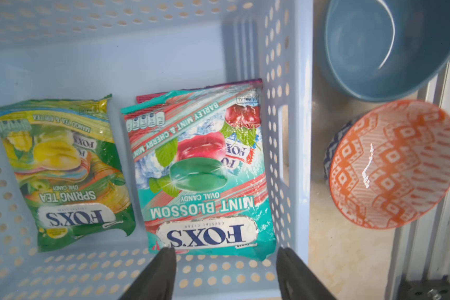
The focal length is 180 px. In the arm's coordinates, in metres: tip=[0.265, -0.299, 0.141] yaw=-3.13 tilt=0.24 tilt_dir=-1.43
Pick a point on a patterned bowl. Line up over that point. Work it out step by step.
Patterned bowl: at (395, 161)
Going straight down, the gripper lands at: (223, 188)
Offset right in the picture ≈ 0.193 m
Offset up in the picture ≈ 0.016 m
Picture right, in the arm's axes = (cos(yaw), sin(yaw)) = (cos(-3.13), sin(-3.13)) = (-1.000, -0.012)
Picture up, in the arm's axes = (-sin(yaw), cos(yaw)) = (0.012, -1.000)
Move = offset right × picture right + offset up × picture up = 0.193 × (-1.000, -0.012) + 0.016 × (0.012, -1.000) = (-0.193, -0.018) m
Target = tip + move = (0.265, -0.299) + (-0.193, -0.018) = (0.072, -0.317) m
Distance to move = √((-0.193)² + (-0.018)²) = 0.194 m
Lined up before the move (within 0.02 m)? 0.194 ≥ 0.02, so no
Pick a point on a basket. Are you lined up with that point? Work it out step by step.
Basket: at (59, 42)
Going straight down, the gripper lands at: (223, 188)
Offset right in the picture ≈ -0.165 m
Offset up in the picture ≈ 0.132 m
Picture right, in the arm's axes = (cos(yaw), sin(yaw)) = (cos(-3.13), sin(-3.13)) = (-1.000, -0.012)
Picture up, in the arm's axes = (-sin(yaw), cos(yaw)) = (0.012, -1.000)
Move = offset right × picture right + offset up × picture up = -0.165 × (-1.000, -0.012) + 0.132 × (0.012, -1.000) = (0.167, -0.130) m
Target = tip + move = (0.265, -0.299) + (0.167, -0.130) = (0.432, -0.429) m
Distance to move = √(0.167² + (-0.130)²) = 0.212 m
Lined up (within 0.02 m)? 0.212 ≥ 0.02, so no
